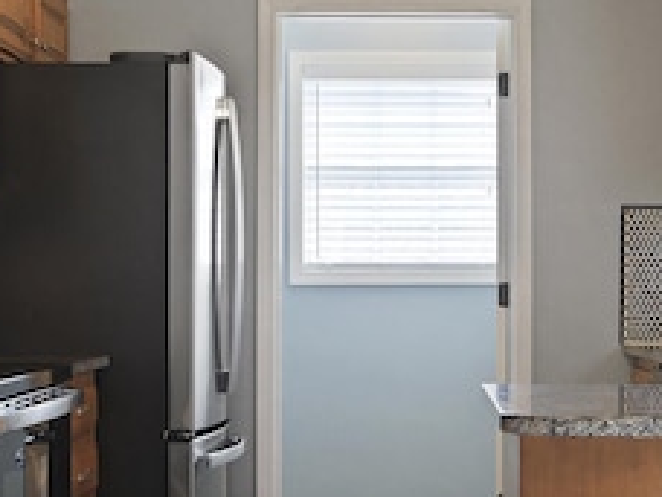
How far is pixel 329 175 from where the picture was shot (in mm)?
6056

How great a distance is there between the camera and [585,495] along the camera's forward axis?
2.11 m

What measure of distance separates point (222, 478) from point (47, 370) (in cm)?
106

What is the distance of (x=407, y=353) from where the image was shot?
19.6 ft

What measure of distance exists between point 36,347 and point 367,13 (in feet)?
5.52

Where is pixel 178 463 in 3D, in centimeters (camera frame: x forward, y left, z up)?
(398, 43, -61)

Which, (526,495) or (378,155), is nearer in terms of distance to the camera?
(526,495)

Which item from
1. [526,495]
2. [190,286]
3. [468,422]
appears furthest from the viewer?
[468,422]

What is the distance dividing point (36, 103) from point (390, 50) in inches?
90.1

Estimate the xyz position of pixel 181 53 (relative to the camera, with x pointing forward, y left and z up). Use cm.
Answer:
(447, 47, 62)

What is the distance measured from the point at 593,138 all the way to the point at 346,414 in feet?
5.96

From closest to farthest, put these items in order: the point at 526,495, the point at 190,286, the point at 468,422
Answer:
1. the point at 526,495
2. the point at 190,286
3. the point at 468,422

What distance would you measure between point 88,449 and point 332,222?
2.36 metres

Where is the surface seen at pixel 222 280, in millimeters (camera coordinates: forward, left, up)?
(4217, 325, -97)

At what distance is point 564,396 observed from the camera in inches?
96.5

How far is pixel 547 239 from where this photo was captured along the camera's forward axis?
4.80m

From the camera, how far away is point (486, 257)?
5.97 m

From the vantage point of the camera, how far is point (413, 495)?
595cm

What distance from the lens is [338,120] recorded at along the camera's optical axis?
19.8 ft

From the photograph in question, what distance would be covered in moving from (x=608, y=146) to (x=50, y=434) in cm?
232

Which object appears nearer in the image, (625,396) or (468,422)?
(625,396)

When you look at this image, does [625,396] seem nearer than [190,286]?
Yes

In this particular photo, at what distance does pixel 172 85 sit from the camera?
402 cm
